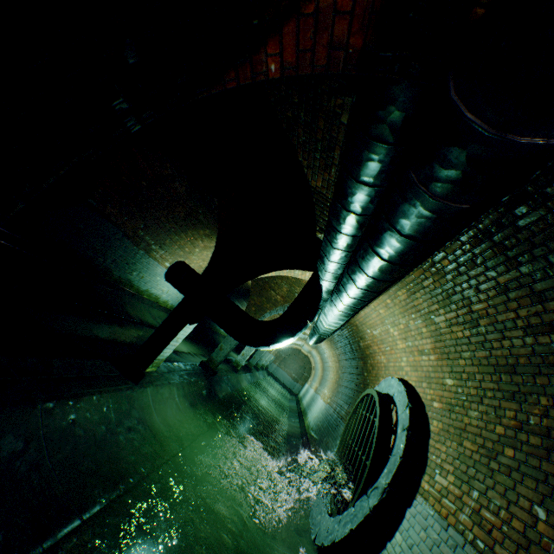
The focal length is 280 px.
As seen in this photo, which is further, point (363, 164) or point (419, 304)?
point (419, 304)

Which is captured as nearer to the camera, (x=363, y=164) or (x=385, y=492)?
(x=363, y=164)

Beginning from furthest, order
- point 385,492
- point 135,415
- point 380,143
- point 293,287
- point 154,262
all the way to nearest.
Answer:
point 154,262, point 293,287, point 135,415, point 385,492, point 380,143

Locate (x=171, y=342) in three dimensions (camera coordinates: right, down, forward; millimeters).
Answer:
(-2113, 1313, 5566)

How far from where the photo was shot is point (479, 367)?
3.54 m

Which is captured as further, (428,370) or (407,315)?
(407,315)

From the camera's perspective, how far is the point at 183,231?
11383 millimetres

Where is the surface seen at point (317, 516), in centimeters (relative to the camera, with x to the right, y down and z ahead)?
(80, 473, 547)

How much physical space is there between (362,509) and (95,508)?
367 cm

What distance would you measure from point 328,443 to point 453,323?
279 inches

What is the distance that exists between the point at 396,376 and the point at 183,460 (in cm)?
476

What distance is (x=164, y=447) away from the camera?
4.79 m

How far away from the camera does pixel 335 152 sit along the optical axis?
3.38 m

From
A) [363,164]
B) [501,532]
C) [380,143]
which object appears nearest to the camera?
[380,143]

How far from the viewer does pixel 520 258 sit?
2.61 m

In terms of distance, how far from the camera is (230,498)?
5227mm

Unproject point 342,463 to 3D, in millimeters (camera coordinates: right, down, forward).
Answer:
(1491, 4256, 6320)

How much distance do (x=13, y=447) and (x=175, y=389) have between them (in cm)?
410

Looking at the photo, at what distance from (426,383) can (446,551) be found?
7.88ft

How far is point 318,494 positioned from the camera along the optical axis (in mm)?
6117

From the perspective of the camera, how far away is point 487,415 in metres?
3.32

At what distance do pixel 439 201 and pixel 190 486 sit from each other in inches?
218

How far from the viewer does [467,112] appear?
123cm
